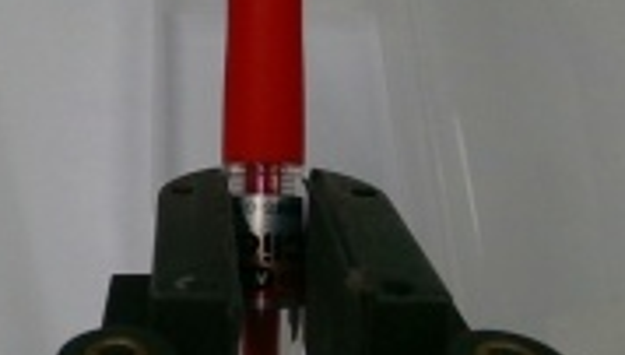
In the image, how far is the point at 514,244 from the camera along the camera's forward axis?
0.190m

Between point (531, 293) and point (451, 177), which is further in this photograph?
point (451, 177)

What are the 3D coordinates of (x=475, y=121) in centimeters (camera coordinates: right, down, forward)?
(4.1, -1.4, 20.5)

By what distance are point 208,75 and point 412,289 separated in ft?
0.528

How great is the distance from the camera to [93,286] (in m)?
0.195

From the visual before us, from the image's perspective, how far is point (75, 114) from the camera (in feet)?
0.701

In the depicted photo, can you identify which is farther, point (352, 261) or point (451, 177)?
point (451, 177)

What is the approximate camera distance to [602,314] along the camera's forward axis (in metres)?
0.163

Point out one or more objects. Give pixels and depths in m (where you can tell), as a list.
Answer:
- open clear case (570, 107)
- red pen (265, 19): 0.109 m

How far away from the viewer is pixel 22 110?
21.2 centimetres

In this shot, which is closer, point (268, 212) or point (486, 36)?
point (268, 212)

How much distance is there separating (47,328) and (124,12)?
99 mm

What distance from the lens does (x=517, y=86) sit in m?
0.190

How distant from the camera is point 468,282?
0.684 feet

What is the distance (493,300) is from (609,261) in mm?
40

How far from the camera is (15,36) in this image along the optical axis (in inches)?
8.68

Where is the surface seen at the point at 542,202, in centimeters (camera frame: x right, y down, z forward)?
(5.1, 0.6, 18.3)

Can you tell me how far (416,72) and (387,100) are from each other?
1.3 centimetres
